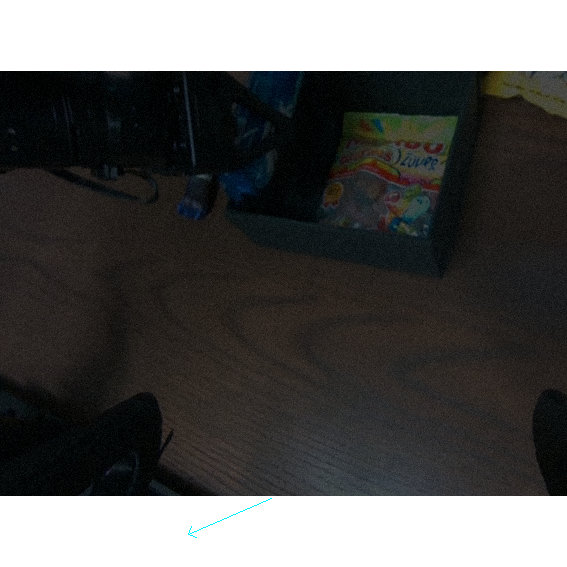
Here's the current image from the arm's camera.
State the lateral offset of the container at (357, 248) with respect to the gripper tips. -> 12 millimetres to the right
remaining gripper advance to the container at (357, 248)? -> 253 millimetres
